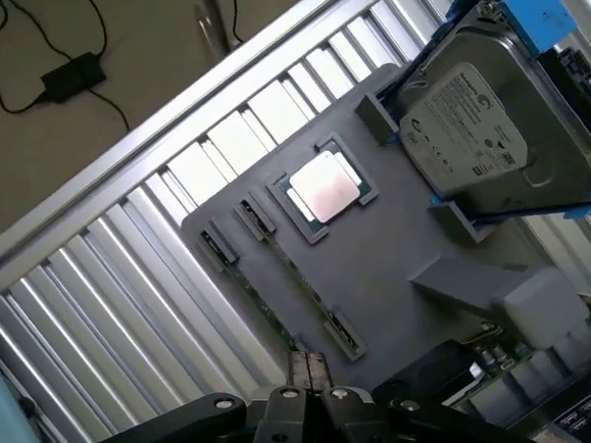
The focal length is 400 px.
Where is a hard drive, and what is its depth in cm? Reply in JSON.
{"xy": [496, 140], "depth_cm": 20.1}
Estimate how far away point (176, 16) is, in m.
1.125
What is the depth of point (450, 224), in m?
0.288
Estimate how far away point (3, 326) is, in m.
0.319
